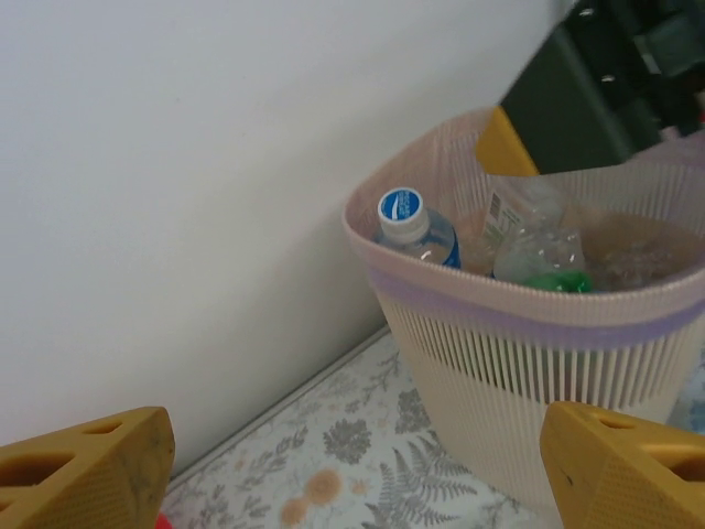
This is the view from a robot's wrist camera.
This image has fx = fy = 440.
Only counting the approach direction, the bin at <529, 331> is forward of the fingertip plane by 0.128m.
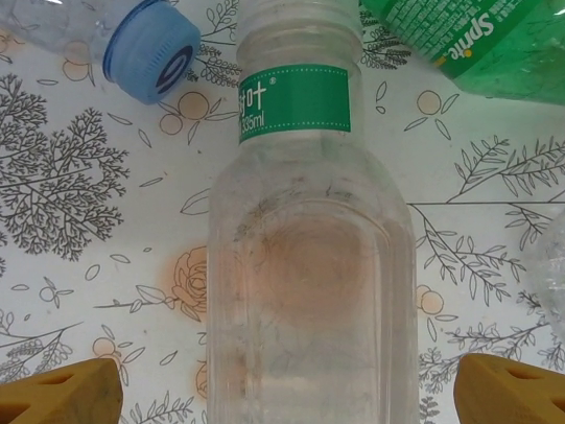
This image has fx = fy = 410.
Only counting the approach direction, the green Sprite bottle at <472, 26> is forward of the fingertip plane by 0.052m.
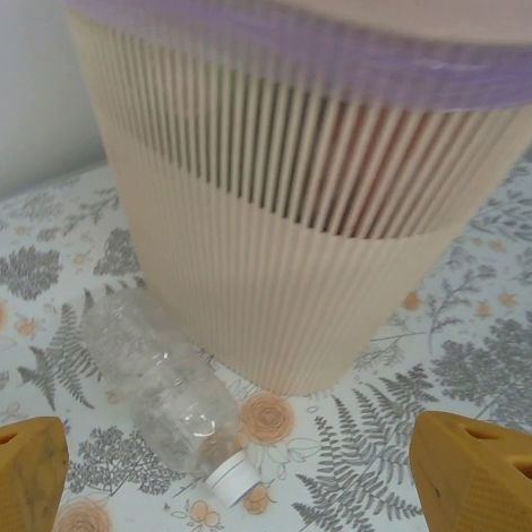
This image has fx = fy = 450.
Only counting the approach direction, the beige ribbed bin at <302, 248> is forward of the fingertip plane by 0.112m.
